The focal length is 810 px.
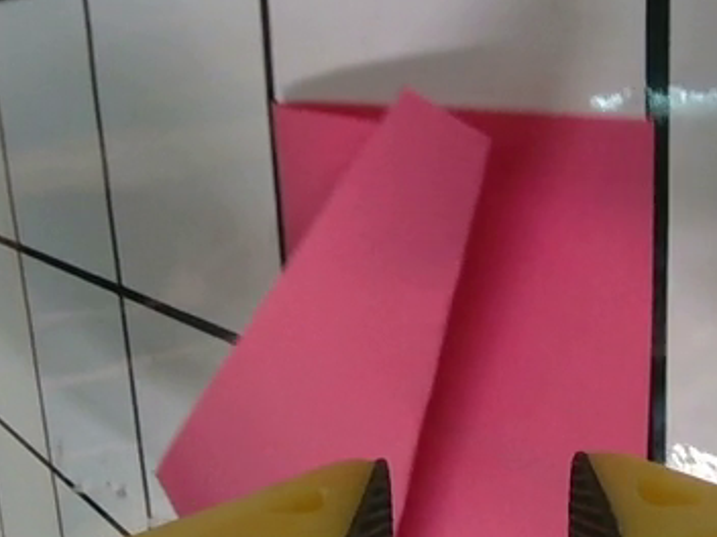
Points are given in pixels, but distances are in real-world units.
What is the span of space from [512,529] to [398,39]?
3.74 inches

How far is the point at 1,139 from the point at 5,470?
0.19 metres

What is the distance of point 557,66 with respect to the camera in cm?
12.1

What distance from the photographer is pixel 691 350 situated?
0.11 m

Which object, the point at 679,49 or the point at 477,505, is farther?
the point at 477,505

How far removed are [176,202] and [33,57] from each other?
0.11 m

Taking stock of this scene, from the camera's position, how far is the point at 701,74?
103mm

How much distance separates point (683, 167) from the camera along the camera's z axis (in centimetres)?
10.8

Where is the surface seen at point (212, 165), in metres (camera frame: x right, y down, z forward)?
(-0.037, -0.027, 0.213)

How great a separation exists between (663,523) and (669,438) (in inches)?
2.13

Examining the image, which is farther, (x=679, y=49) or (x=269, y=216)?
(x=269, y=216)

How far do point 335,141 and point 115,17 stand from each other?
0.354ft

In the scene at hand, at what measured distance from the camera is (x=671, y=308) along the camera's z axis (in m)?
0.12

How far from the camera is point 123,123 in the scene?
251mm

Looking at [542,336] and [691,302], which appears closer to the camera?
[691,302]

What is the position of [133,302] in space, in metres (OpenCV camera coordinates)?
(-0.072, 0.010, 0.272)

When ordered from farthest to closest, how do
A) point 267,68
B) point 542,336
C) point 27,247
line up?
1. point 27,247
2. point 267,68
3. point 542,336

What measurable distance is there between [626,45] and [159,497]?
23.3 cm

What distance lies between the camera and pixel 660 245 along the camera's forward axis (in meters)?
0.11

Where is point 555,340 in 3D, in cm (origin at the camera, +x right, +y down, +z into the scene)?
(3.3, 1.2, 13.5)

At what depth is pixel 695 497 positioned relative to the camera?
75 mm

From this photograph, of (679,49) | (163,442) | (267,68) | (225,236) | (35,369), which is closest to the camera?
(679,49)

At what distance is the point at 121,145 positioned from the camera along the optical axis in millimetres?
255
